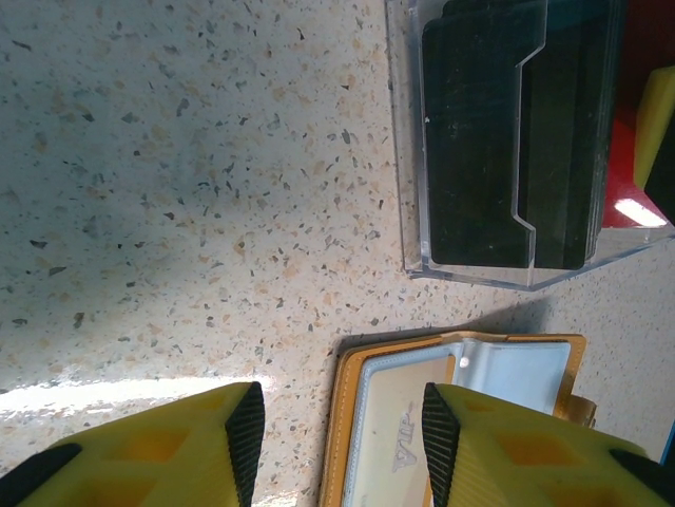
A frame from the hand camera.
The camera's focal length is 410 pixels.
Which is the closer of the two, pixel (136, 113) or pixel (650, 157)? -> pixel (136, 113)
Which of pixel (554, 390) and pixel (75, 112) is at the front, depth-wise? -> pixel (75, 112)
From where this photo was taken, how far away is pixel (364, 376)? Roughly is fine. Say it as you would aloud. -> sixteen centimetres
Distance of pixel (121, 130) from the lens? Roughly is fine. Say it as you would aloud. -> ten centimetres
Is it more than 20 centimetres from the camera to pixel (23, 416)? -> nope
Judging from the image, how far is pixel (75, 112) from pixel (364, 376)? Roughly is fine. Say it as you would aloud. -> thirteen centimetres
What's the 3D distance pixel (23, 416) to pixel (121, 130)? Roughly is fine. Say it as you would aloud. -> eight centimetres
